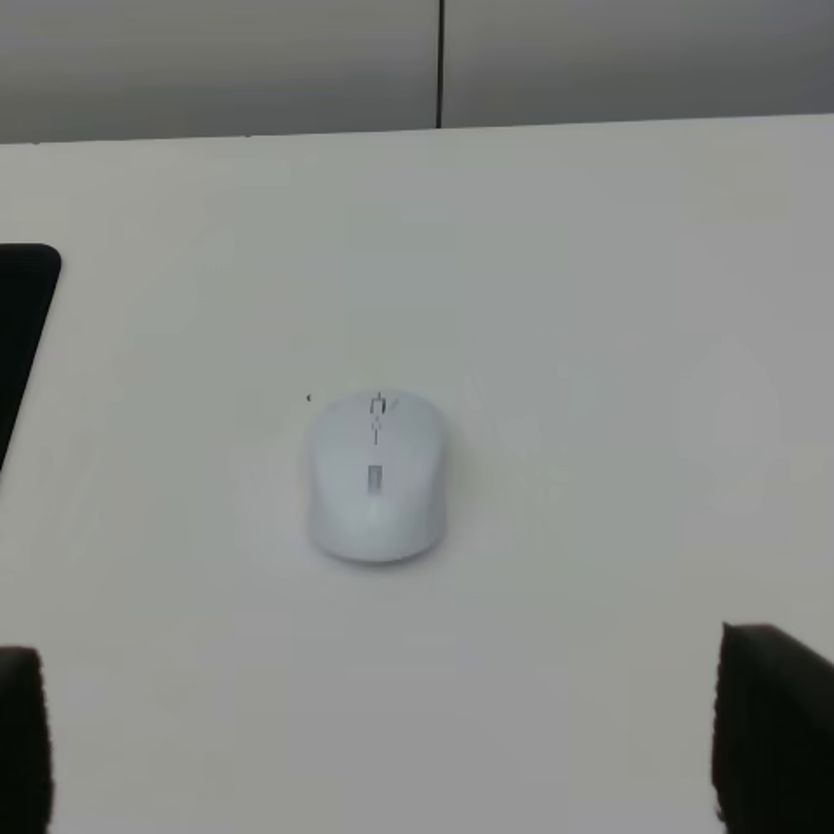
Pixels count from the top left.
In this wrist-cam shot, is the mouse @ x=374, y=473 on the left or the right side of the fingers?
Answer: Right.
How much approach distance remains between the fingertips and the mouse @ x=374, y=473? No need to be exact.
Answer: ~32 centimeters.
